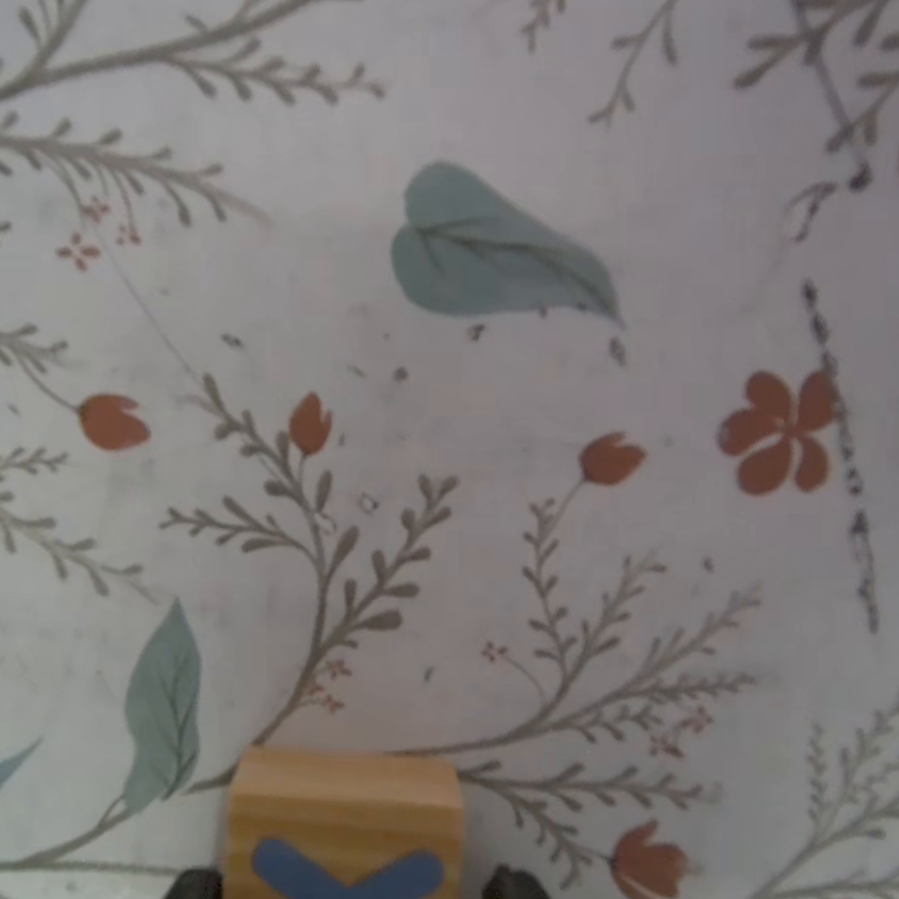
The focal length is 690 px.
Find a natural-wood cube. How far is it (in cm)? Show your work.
Pixel: (347, 829)
Edges: (225, 881), (458, 898)
Span in pixels = sqrt((458 - 225)^2 + (898 - 881)^2) = 234 px
True span: about 2.9 cm
Distance = focal length * true span / span in pixels = 690 * 2.9 / 234 = 8.6 cm
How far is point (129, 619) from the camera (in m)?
0.099
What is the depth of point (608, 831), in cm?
10.0
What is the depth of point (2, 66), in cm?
9.3
